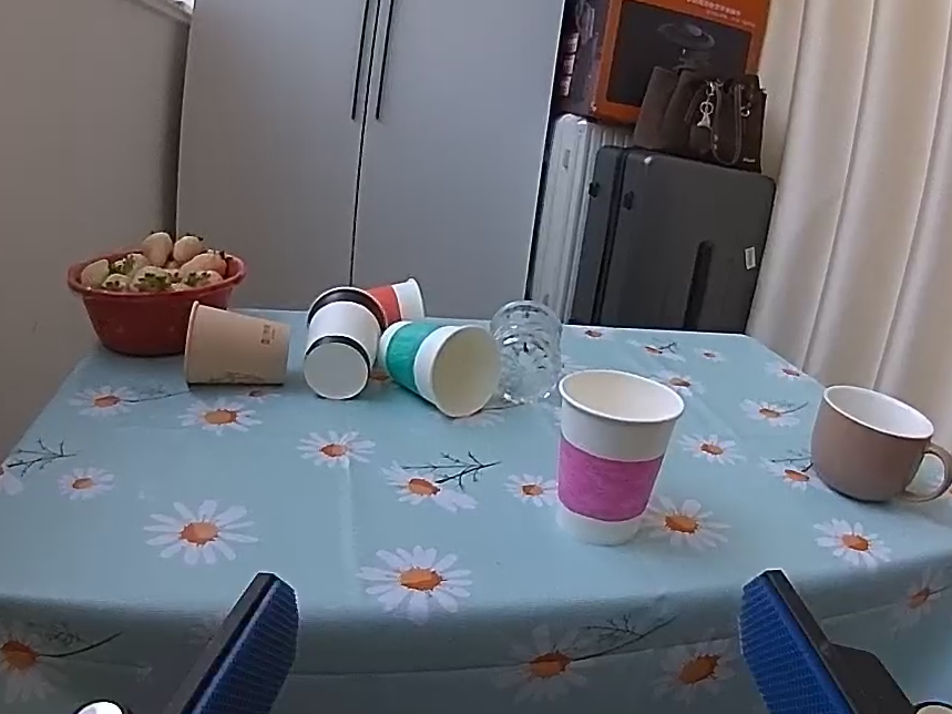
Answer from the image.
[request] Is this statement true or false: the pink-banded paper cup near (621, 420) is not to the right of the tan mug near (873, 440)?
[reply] True.
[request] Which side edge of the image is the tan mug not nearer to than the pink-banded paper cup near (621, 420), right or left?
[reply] Left.
